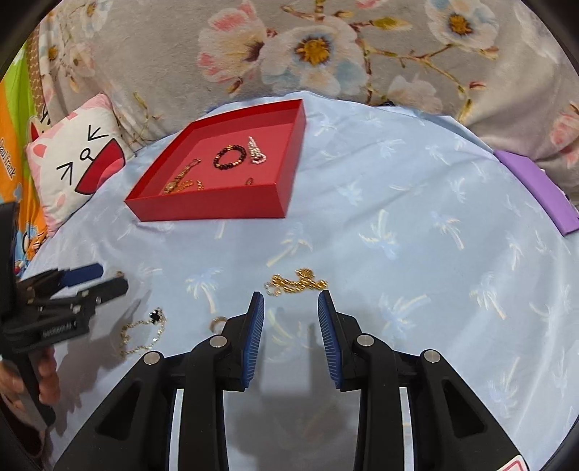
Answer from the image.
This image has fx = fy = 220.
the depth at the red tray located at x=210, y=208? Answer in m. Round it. Close to 0.25 meters.
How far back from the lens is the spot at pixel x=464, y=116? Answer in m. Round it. It's about 0.31 meters away.
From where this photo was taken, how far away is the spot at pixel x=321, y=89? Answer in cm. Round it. The spot at pixel x=321, y=89 sits about 39 centimeters away.
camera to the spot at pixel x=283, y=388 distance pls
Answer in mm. The spot at pixel x=283, y=388 sits about 129 millimeters away.
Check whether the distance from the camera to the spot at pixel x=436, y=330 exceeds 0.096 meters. Yes.
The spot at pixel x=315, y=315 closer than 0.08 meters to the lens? No.
